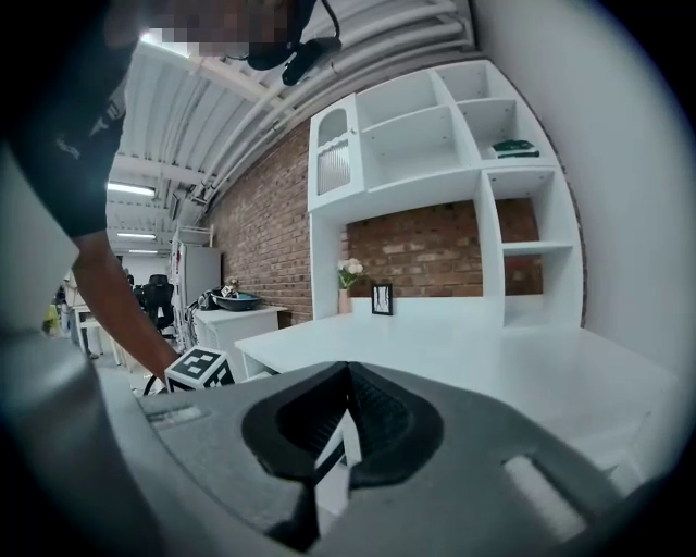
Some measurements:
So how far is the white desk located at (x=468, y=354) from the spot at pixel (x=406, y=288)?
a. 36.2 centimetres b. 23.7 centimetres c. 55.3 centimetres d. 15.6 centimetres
c

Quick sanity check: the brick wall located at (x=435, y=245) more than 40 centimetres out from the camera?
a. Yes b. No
a

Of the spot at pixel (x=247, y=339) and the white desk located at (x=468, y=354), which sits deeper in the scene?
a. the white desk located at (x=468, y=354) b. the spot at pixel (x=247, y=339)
b

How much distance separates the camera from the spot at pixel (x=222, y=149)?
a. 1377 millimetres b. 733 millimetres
a

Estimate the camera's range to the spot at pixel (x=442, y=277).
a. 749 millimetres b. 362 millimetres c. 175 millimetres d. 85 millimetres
a

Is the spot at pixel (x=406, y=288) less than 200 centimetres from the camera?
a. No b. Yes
b

